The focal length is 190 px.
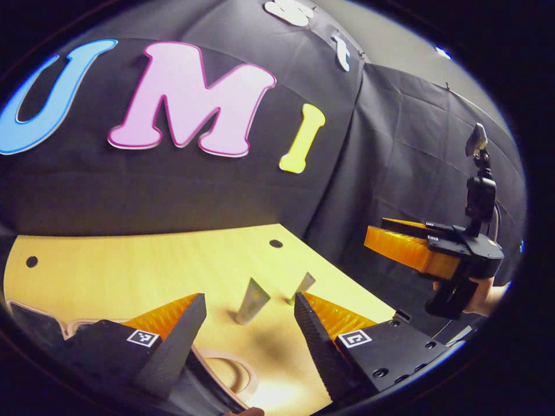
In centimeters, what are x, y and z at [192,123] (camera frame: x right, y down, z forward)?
(-18.5, -22.1, 34.8)

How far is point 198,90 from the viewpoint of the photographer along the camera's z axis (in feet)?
0.993

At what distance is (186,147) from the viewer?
379 millimetres

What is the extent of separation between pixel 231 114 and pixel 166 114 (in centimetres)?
16.2

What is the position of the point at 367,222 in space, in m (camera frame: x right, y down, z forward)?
(0.478, 0.081, 0.894)

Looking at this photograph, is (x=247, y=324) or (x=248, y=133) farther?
(x=248, y=133)

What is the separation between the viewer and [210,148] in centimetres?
42.3

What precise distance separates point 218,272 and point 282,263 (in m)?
0.229

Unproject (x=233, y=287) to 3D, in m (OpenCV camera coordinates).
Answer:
(-0.108, 0.236, 0.432)

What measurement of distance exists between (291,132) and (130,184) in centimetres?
50.5

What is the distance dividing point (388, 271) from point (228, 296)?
84.2 centimetres

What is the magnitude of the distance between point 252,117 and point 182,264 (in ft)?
1.630

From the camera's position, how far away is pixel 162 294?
318 mm

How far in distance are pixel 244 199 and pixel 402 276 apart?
914mm

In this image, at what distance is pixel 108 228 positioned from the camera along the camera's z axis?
34.8 centimetres

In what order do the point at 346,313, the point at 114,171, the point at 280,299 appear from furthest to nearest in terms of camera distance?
the point at 280,299 → the point at 114,171 → the point at 346,313

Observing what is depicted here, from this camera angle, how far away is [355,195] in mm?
918

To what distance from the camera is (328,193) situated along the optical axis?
3.098 feet

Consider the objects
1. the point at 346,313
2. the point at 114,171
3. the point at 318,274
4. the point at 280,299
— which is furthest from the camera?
the point at 318,274

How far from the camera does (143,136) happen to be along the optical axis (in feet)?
0.928

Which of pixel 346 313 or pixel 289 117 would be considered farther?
pixel 289 117

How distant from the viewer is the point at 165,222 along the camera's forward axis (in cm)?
46.5

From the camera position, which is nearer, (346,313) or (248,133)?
(346,313)
